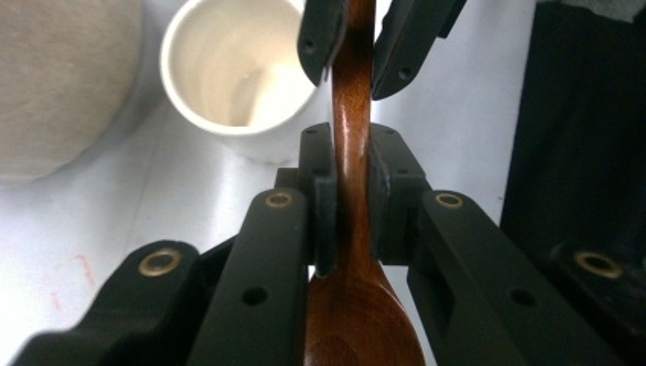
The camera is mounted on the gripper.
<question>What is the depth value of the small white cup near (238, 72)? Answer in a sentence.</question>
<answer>The photo places the small white cup near (238, 72) at a depth of 18.2 cm.</answer>
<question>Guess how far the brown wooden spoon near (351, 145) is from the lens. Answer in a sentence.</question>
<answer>From where the picture was taken, the brown wooden spoon near (351, 145) is about 9.2 cm away.</answer>
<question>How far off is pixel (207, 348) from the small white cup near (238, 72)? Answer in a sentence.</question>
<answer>The actual distance between the small white cup near (238, 72) and pixel (207, 348) is close to 16.5 cm.</answer>
